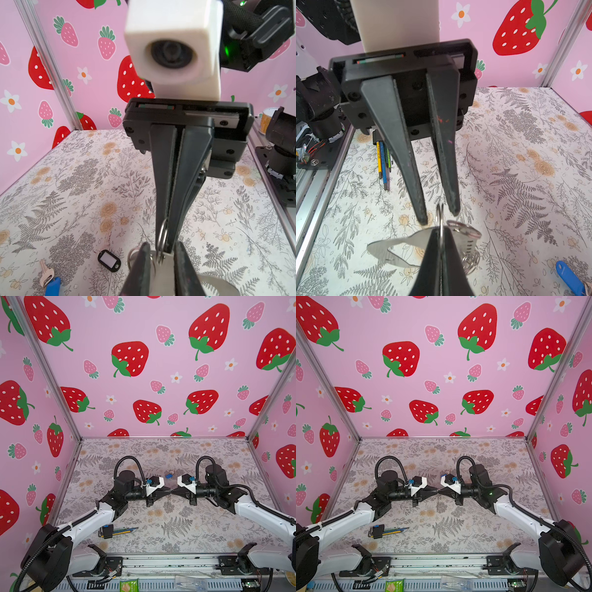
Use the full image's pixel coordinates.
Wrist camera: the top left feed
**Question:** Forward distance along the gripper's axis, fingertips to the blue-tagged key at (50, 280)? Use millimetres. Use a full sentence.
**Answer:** The forward distance from the fingertips along the gripper's axis to the blue-tagged key at (50, 280) is 106mm.

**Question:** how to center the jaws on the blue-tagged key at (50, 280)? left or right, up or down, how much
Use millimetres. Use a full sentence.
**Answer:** Getting the TCP in line with the blue-tagged key at (50, 280) takes 194mm left and 222mm down.

